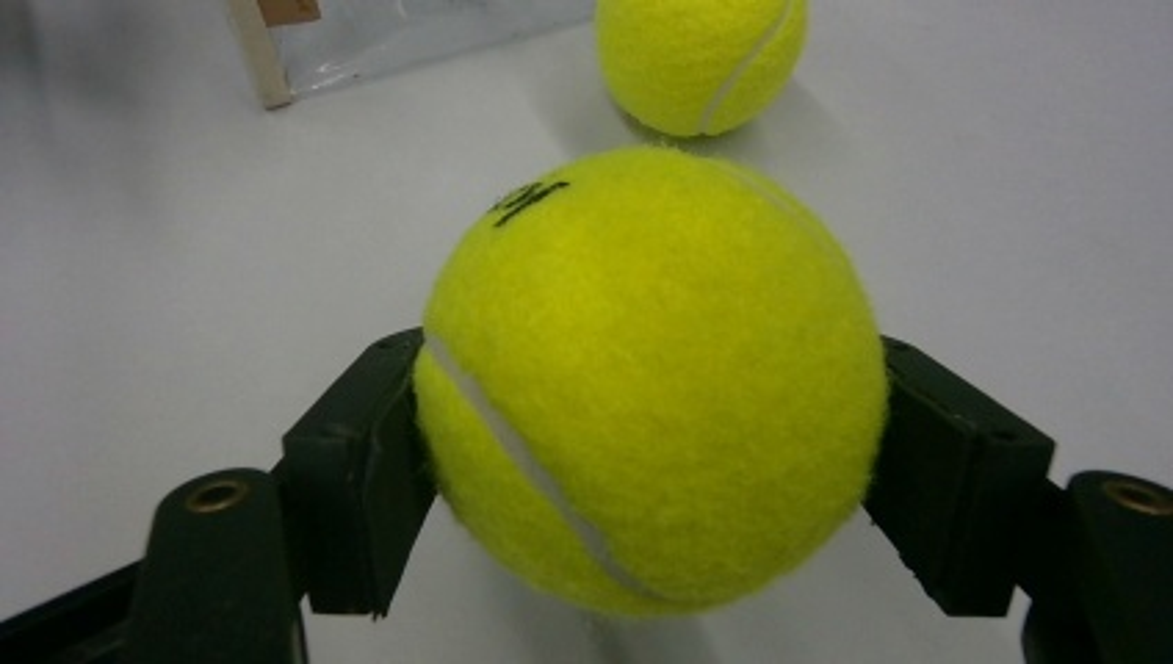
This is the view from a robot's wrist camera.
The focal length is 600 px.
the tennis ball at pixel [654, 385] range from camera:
6 cm
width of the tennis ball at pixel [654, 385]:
6 cm
